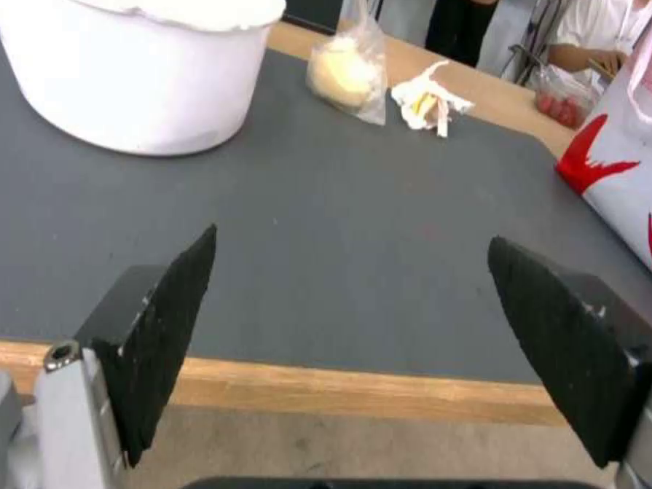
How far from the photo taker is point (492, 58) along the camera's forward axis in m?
3.356

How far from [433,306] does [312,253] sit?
0.101 meters

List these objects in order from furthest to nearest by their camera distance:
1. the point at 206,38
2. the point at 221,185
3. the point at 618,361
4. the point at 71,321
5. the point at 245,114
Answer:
the point at 245,114, the point at 221,185, the point at 206,38, the point at 71,321, the point at 618,361

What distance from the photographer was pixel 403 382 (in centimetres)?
22.8

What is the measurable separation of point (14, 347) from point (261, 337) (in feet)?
0.396

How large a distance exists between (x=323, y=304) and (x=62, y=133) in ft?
0.727

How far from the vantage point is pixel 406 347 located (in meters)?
0.246

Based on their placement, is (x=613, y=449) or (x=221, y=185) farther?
(x=221, y=185)

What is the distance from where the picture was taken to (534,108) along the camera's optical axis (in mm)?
785

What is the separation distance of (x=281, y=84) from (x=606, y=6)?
7.274 ft

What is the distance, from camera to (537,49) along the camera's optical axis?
7.129 ft

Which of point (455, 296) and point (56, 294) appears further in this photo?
point (455, 296)

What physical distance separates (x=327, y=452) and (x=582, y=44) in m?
2.097

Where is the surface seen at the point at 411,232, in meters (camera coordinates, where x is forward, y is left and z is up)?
(0.332, -0.079, 0.008)

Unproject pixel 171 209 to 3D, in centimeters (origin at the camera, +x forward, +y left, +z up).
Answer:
(25.6, 11.2, 1.9)

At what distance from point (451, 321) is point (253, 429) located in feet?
2.941

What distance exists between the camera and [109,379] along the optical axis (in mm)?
76

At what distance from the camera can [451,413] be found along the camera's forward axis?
0.772 ft

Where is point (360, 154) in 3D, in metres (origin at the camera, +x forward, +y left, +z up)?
(0.395, -0.039, 0.075)

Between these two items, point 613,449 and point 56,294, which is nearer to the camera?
point 613,449

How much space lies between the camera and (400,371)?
0.760ft

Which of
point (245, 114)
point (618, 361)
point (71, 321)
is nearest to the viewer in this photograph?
point (618, 361)

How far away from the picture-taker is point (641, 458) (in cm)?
7.6
